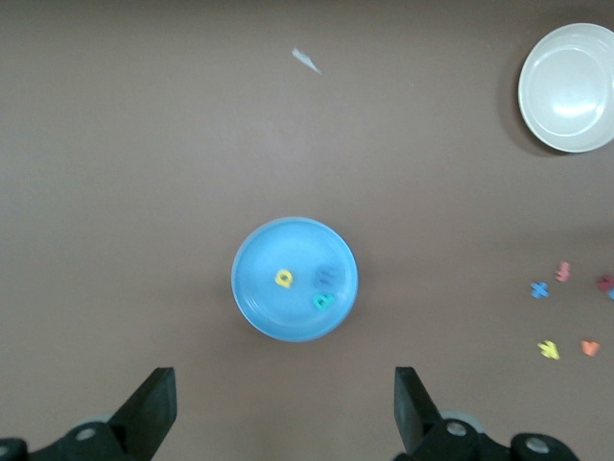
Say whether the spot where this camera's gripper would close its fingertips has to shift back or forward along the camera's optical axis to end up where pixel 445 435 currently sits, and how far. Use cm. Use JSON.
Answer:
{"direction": "back", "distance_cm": 6.2}

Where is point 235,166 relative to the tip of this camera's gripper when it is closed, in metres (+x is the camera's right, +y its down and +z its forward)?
(-0.107, -0.170, 0.422)

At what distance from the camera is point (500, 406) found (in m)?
0.659

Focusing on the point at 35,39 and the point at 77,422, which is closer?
the point at 35,39

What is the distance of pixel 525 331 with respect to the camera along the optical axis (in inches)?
25.56

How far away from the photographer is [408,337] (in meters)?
0.634

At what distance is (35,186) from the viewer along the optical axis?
0.567 metres

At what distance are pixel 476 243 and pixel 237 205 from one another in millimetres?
404

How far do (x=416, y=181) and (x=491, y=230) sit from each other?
0.512 ft

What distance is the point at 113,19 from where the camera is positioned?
1.814 feet

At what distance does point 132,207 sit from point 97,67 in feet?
0.710

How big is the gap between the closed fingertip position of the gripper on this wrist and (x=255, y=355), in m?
0.480

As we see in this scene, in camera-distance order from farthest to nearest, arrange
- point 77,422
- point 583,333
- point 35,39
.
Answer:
point 583,333, point 77,422, point 35,39

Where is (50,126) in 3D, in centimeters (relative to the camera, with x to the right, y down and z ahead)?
(-39.5, -16.5, 56.0)

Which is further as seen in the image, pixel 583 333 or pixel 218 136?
pixel 583 333

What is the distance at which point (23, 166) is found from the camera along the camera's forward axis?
56.3 cm

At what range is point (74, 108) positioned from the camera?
0.560 meters

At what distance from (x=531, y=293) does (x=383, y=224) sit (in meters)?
0.294

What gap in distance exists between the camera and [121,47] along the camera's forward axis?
557 millimetres

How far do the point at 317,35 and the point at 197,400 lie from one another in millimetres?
622

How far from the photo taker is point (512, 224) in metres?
0.630

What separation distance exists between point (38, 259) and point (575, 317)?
2.970 feet

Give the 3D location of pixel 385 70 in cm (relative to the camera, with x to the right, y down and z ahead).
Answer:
(12.0, -26.1, 59.0)

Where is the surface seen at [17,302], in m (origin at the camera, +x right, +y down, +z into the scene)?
(-0.461, 0.106, 0.581)

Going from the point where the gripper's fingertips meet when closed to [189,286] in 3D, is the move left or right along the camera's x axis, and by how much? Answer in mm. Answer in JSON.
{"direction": "left", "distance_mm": 184}

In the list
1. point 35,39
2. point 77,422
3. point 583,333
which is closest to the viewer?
point 35,39
